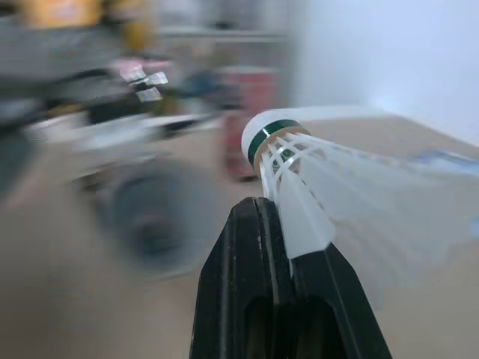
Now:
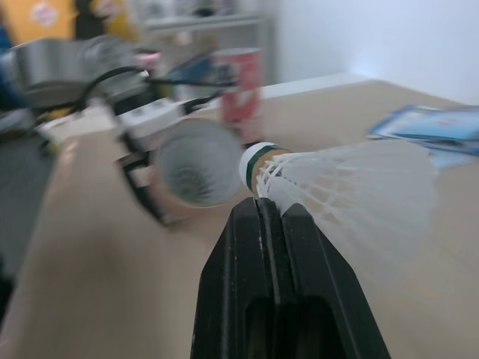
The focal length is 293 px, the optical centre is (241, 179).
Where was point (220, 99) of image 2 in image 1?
[225, 121]
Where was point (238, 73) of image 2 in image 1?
[249, 94]
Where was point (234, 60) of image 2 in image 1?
[248, 79]
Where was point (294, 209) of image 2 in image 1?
on the gripper
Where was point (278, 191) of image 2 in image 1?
moved
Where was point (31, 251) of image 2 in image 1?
out of view
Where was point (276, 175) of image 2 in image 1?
moved
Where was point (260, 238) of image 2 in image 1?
on the gripper
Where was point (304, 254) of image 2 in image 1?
on the gripper
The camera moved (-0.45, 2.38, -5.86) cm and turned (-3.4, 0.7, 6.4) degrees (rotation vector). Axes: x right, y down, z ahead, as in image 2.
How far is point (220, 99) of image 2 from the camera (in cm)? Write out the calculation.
In image 1: (225, 121)
Lens distortion: small
With the camera's turn undone = (225, 121) rotated by (3.4, -0.7, -6.4) degrees = (214, 105)
Disparity in x = 214 - 220 = -6 px, too small to triangulate
Estimated depth ≈ 45.9 cm
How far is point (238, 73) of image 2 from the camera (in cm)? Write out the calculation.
In image 1: (249, 94)
Lens distortion: small
With the camera's turn undone = (249, 94) rotated by (3.4, -0.7, -6.4) degrees = (235, 75)
Disparity in x = 235 - 238 = -3 px, too small to triangulate
Estimated depth ≈ 43.7 cm
